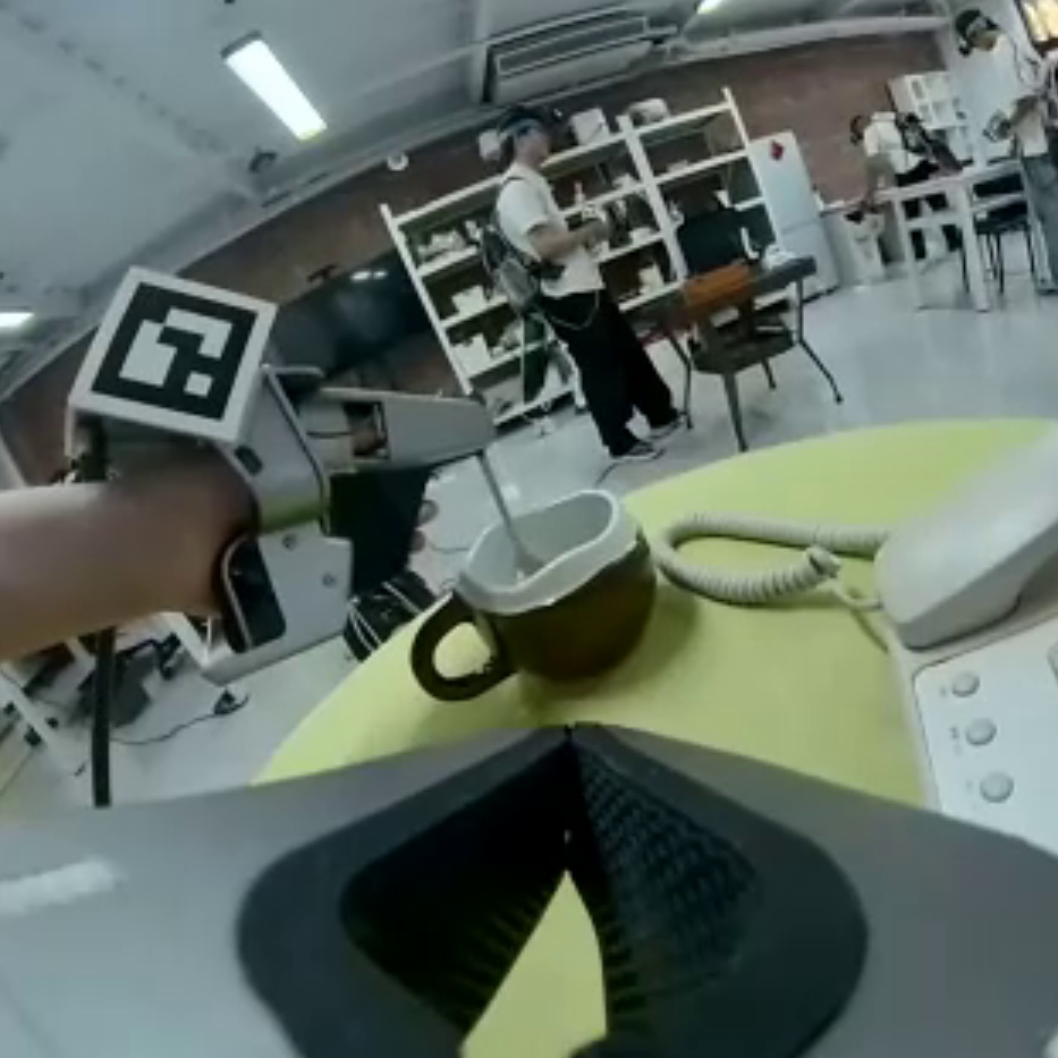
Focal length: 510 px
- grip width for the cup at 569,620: 12 cm
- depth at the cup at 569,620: 22 cm
